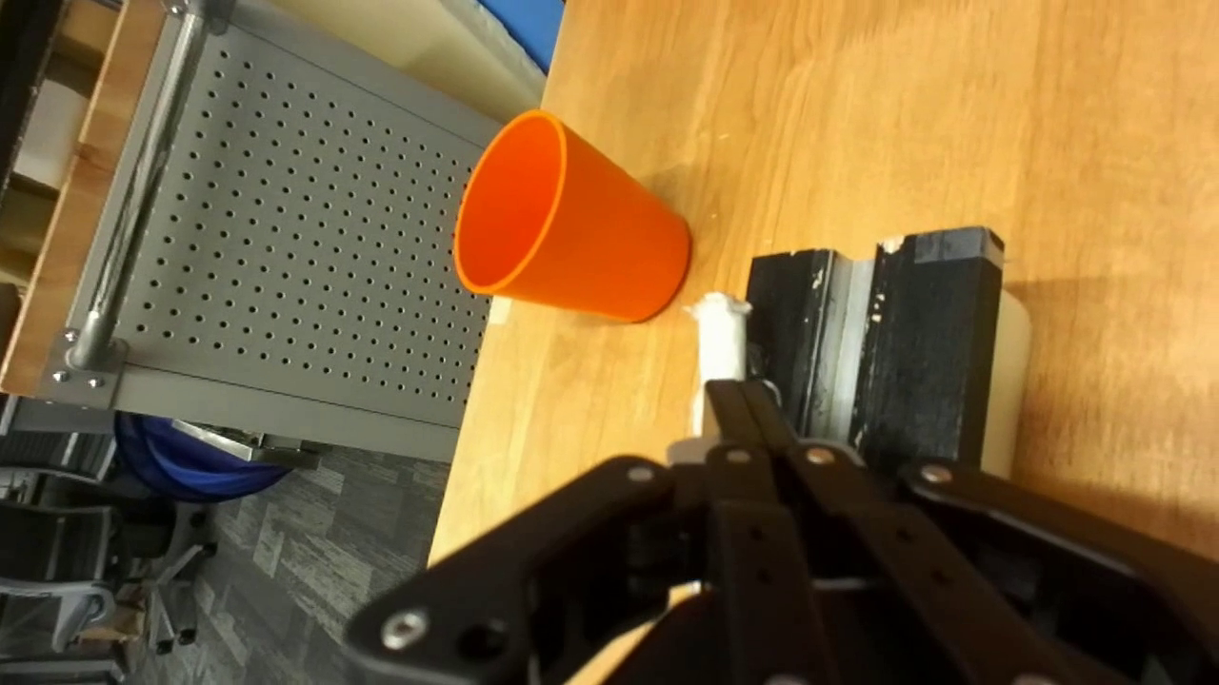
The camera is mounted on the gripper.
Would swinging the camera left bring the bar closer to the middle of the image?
no
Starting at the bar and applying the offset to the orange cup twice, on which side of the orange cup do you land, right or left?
left
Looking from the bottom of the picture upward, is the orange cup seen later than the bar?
yes
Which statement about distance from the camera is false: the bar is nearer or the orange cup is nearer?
the orange cup is nearer
